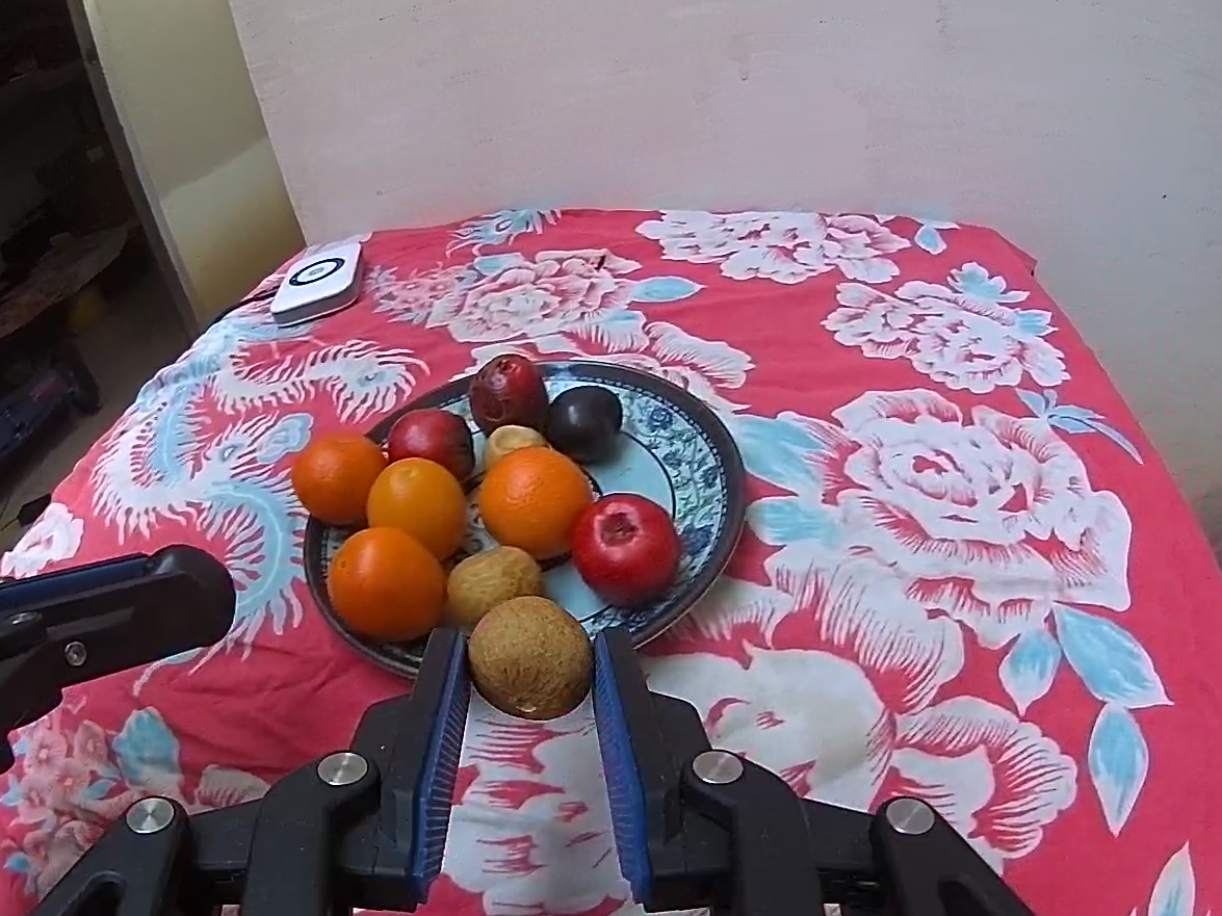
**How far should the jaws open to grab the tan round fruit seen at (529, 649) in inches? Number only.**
0.9

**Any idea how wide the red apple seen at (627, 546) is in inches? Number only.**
1.2

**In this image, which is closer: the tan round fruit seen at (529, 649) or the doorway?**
tan round fruit

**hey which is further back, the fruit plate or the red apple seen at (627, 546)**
fruit plate

